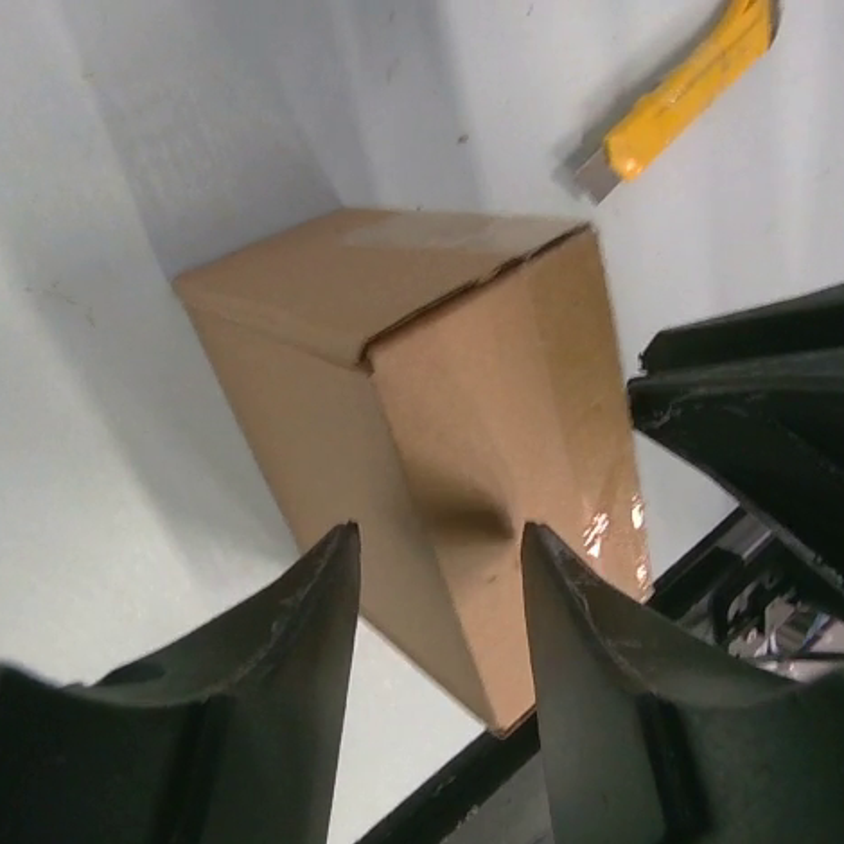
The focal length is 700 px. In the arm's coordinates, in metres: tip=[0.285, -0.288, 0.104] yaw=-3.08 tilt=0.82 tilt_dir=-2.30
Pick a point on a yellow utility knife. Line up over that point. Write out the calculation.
Yellow utility knife: pixel (740, 36)
Where the gripper would land: (437, 519)
Gap right in the image ≈ 0.222 m
Gap up in the image ≈ 0.127 m
Image right, in the arm's axes = (cos(yaw), sin(yaw)) = (cos(-3.08), sin(-3.08)) = (-0.998, -0.062)
Image up, in the arm's axes = (-sin(yaw), cos(yaw)) = (0.062, -0.998)
Move = gap right · image right + gap up · image up = 0.222 · (-0.998, -0.062) + 0.127 · (0.062, -0.998) = (-0.214, -0.141) m
Target = tip + move = (0.285, -0.288) + (-0.214, -0.141) = (0.071, -0.429) m
Distance to move = √((-0.214)² + (-0.141)²) = 0.256 m
Lined up to begin with (within 0.02 m)? 0.256 ≥ 0.02, so no
